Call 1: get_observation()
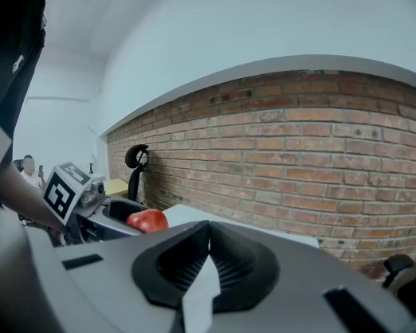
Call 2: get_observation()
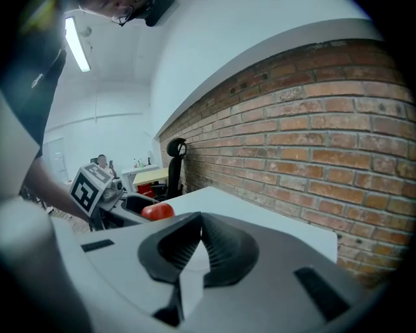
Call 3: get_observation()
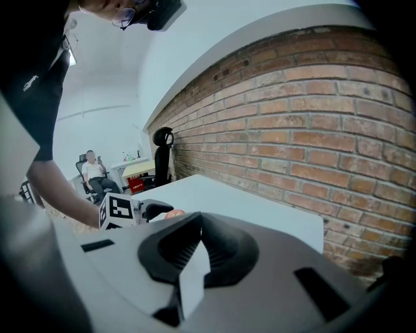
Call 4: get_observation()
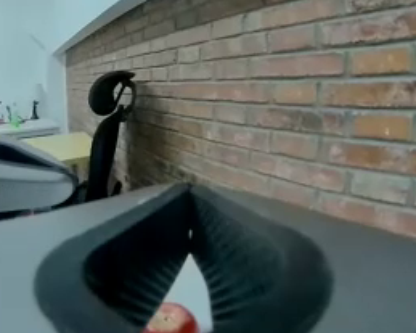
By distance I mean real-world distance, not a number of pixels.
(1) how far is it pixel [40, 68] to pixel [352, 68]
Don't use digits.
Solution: two thousand four hundred eighty-six millimetres
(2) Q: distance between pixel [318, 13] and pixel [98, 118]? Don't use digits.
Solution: one thousand three hundred fifty-seven millimetres
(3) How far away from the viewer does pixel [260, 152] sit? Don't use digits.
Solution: five hundred eighty-eight millimetres
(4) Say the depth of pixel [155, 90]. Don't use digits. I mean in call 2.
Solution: one thousand three hundred ninety-eight millimetres
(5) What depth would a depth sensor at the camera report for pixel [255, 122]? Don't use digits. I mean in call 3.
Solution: three hundred sixty-one millimetres
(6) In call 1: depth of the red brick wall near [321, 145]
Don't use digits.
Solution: three hundred thirty-three millimetres
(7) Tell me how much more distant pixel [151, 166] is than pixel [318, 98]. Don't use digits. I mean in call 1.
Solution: six hundred twenty millimetres
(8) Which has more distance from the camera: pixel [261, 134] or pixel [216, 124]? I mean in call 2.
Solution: pixel [216, 124]
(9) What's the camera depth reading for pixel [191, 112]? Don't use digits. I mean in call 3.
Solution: six hundred sixty-three millimetres
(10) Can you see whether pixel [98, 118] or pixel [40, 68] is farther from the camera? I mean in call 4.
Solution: pixel [40, 68]
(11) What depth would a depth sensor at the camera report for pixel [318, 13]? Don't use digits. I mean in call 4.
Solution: three hundred seventy-nine millimetres
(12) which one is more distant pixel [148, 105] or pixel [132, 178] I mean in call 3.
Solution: pixel [132, 178]
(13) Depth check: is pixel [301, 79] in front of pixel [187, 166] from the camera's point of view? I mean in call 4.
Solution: yes
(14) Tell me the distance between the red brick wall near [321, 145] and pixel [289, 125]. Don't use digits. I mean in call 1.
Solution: one hundred forty-two millimetres
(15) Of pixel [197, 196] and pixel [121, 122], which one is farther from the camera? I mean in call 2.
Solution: pixel [121, 122]
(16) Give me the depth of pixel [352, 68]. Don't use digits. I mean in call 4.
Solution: three hundred seventy-seven millimetres
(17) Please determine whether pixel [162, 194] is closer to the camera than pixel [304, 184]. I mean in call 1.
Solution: no
